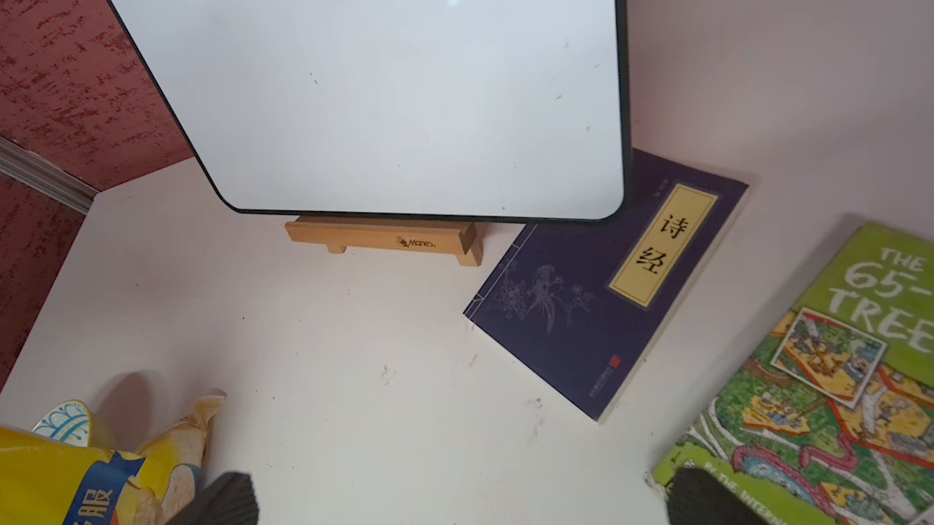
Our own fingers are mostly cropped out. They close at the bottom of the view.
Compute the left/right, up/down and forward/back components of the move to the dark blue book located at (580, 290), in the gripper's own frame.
right by 9.0 centimeters, down by 8.9 centimeters and forward by 21.9 centimeters
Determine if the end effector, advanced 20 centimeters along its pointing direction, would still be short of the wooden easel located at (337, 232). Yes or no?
yes
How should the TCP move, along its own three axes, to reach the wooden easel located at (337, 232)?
left by 11.0 centimeters, down by 8.5 centimeters and forward by 30.3 centimeters
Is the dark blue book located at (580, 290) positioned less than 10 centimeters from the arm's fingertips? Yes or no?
no
